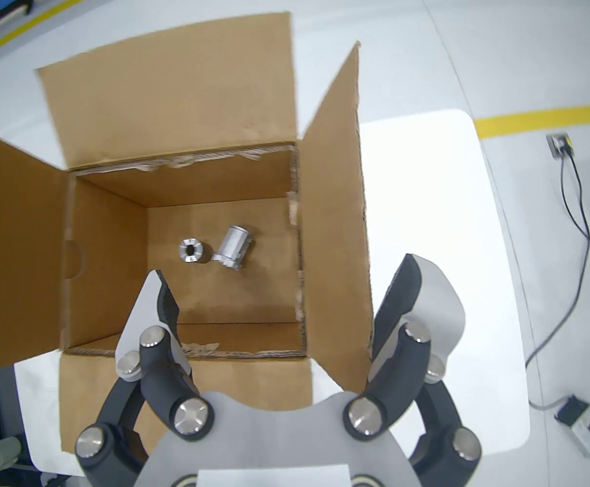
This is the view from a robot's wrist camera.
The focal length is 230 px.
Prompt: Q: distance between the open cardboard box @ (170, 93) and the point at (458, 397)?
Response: Around 23.1 inches

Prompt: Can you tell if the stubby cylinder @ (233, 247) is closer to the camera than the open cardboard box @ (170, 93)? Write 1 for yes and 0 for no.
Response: 0

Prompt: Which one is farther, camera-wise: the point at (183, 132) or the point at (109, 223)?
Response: The point at (109, 223)

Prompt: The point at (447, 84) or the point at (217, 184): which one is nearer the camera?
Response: The point at (217, 184)

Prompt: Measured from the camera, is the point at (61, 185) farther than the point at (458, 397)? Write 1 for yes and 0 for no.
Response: 0

